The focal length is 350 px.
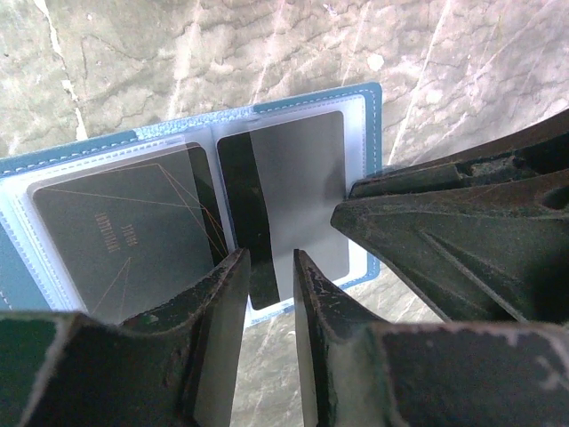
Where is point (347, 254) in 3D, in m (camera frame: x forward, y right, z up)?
(0.184, 0.034, -0.021)

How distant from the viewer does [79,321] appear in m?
0.033

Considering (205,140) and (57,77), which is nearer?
(57,77)

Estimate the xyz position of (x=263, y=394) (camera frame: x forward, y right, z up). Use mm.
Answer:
(202, -12, -104)

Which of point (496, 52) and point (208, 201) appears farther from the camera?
point (496, 52)

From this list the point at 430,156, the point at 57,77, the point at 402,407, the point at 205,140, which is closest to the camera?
the point at 402,407

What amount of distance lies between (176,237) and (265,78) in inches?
2.77

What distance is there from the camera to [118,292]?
0.445 ft

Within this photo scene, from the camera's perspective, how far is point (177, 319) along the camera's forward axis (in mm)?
75

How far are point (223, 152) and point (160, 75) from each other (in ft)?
0.114

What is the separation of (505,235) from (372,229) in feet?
0.150

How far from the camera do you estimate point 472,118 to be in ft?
0.605

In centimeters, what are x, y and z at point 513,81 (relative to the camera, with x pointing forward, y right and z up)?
(18.6, 12.4, 7.3)

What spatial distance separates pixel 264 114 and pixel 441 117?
0.096m

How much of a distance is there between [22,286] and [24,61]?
77mm

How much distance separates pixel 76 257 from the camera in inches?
5.01

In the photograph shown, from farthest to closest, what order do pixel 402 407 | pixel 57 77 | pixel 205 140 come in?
1. pixel 205 140
2. pixel 57 77
3. pixel 402 407

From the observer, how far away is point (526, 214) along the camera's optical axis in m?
0.093

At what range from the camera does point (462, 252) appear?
11.8 centimetres

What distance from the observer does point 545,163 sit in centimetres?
11.0

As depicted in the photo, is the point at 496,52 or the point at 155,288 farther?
the point at 496,52

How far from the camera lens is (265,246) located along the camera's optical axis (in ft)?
0.527

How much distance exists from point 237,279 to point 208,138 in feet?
0.177
